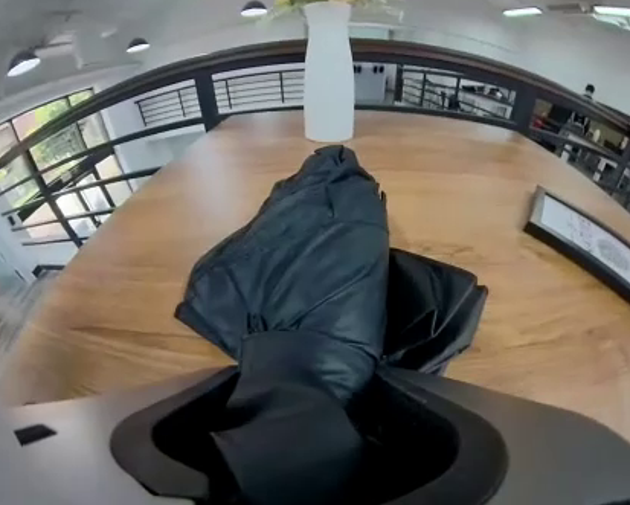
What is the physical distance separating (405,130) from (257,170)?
0.37 metres

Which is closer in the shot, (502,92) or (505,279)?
(505,279)

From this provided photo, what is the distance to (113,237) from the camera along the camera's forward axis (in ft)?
0.76

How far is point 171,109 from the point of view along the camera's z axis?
17.728ft

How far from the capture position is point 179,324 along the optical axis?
152 mm

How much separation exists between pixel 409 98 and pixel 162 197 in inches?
284.69

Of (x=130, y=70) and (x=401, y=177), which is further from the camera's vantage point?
(x=130, y=70)

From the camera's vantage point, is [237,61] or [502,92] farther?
[502,92]

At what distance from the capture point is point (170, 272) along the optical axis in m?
0.19

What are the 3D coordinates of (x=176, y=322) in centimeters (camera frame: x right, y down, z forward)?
(-10.3, 5.2, 15.3)

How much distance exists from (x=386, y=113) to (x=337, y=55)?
0.36 metres

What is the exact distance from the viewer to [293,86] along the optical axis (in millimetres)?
5544

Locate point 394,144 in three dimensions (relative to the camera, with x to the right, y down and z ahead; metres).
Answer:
(0.151, -0.207, 0.406)

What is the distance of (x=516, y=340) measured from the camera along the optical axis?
0.13 meters

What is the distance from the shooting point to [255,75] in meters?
5.20

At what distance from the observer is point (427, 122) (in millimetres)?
554

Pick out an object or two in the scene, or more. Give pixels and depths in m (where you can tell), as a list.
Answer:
- folded umbrella (302,264)
- white vase (328,72): 0.327 m
- wooden table (116,319): 0.153 m

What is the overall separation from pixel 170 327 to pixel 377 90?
862.3 cm
